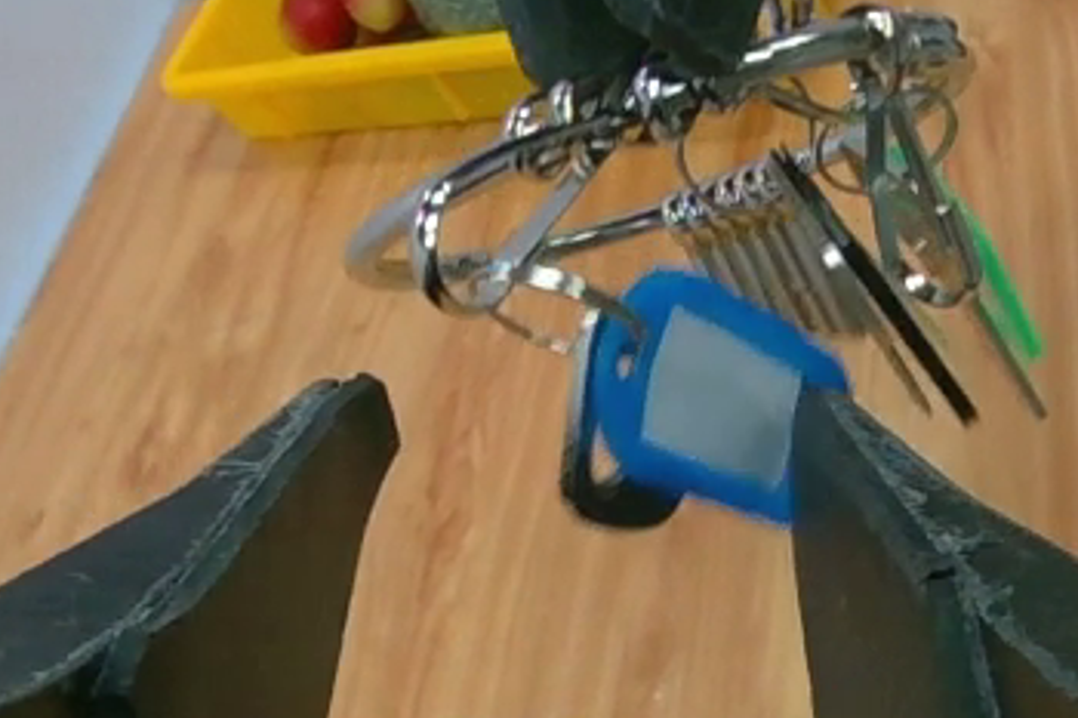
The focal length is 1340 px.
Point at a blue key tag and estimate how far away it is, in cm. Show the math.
Location: (700, 383)
Edge pixels: (666, 488), (746, 301)
Span in pixels = sqrt((746 - 666)**2 + (488 - 301)**2) = 203 px
Real span ~ 2.1 cm
Depth = focal length * real span / span in pixels = 1340 * 2.1 / 203 = 13.9 cm
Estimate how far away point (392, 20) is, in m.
0.672
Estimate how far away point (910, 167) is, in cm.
15.3
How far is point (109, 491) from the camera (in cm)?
64.4
